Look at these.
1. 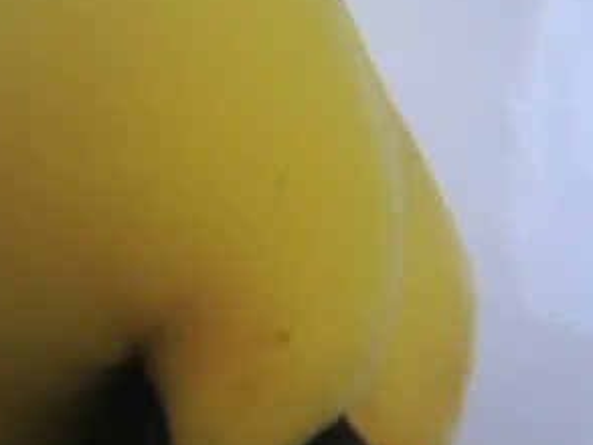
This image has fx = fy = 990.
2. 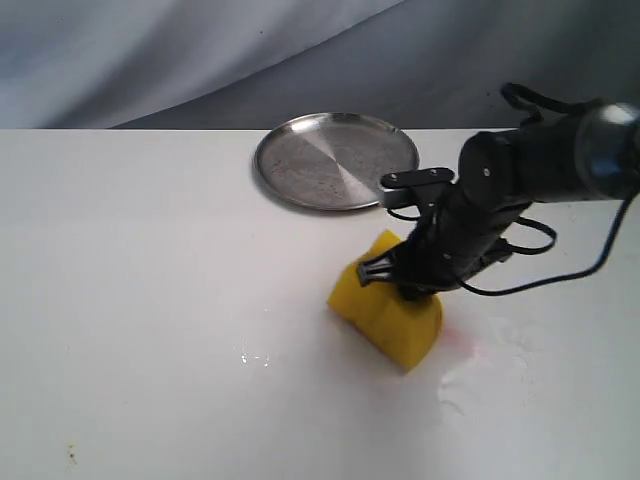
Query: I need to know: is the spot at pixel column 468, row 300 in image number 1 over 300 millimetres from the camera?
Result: No.
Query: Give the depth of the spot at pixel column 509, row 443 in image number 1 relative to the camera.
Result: 149 millimetres.
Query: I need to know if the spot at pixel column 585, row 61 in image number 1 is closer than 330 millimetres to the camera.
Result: Yes.
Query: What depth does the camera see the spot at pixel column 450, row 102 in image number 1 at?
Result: 143 millimetres.
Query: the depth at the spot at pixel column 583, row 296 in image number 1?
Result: 146 millimetres.
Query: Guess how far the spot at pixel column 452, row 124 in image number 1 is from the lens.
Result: 143 millimetres.
